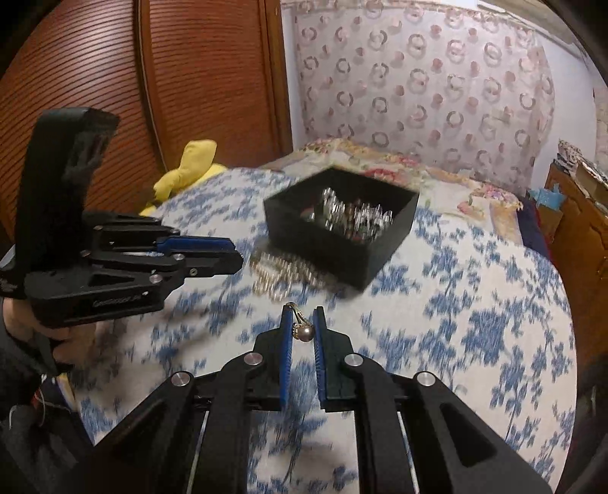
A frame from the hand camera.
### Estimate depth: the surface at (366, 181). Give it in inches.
11.1 in

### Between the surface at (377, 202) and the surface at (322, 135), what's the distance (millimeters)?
2137 mm

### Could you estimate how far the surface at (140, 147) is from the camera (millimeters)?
661 mm

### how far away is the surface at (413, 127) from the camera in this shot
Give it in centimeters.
158.6 cm

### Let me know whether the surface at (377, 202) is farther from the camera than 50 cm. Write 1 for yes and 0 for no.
0

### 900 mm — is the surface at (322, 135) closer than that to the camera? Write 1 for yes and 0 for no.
0

